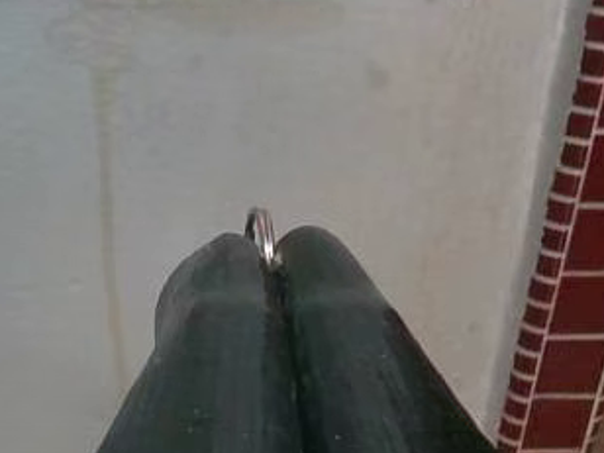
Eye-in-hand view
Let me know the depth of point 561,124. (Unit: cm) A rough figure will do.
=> 54 centimetres
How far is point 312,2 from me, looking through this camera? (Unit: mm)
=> 501 millimetres
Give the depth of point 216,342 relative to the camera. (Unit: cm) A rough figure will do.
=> 7 centimetres
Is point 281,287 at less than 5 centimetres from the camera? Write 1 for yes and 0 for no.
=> 0
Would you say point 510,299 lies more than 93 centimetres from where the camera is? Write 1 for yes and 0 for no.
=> 0
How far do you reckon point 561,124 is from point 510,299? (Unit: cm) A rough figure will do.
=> 13 centimetres
